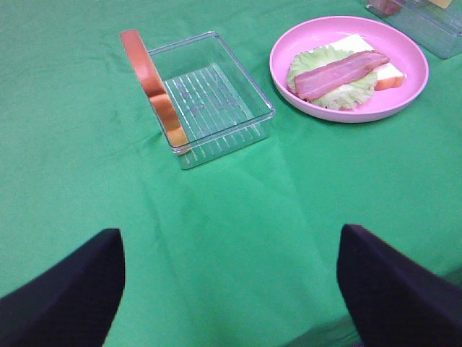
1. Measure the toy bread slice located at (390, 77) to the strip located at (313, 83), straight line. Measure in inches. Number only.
4.3
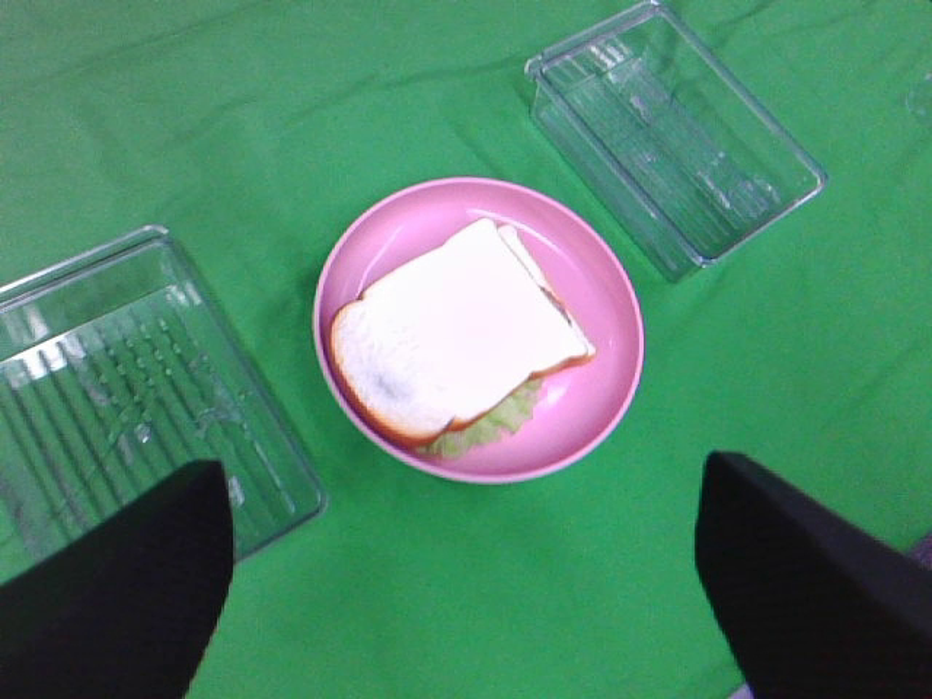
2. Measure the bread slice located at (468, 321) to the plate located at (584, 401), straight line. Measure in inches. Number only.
4.0
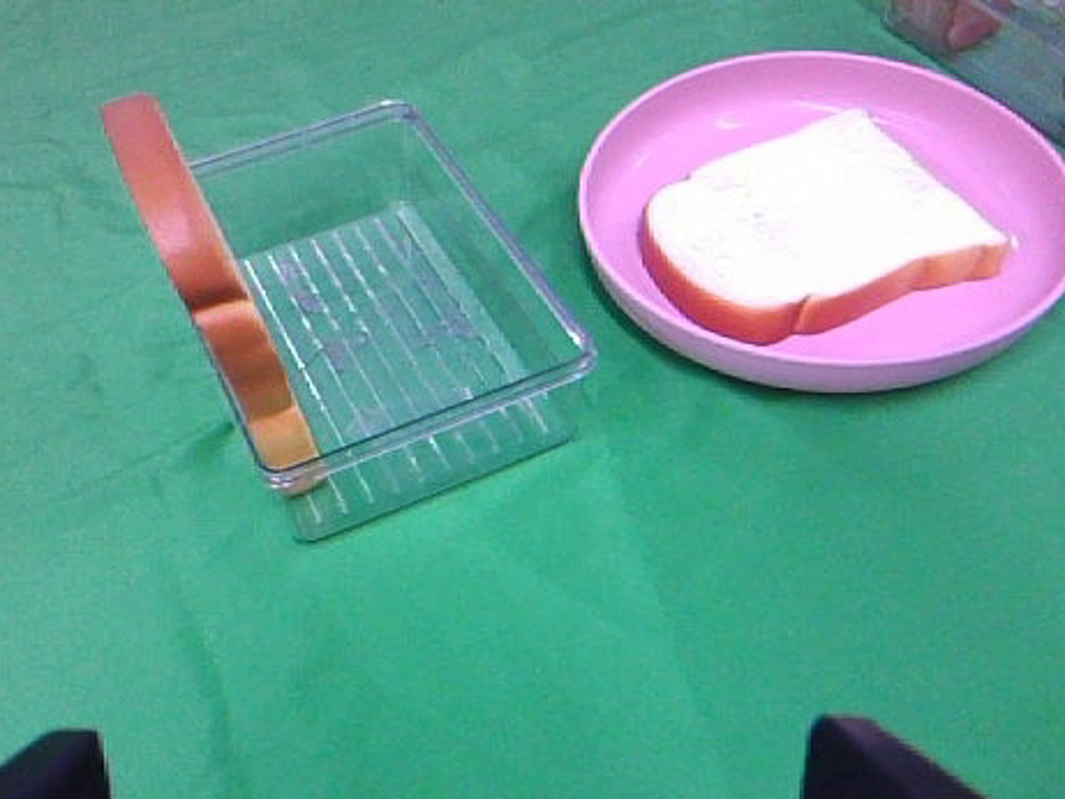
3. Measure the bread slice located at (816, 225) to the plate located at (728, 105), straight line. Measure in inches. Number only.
4.1
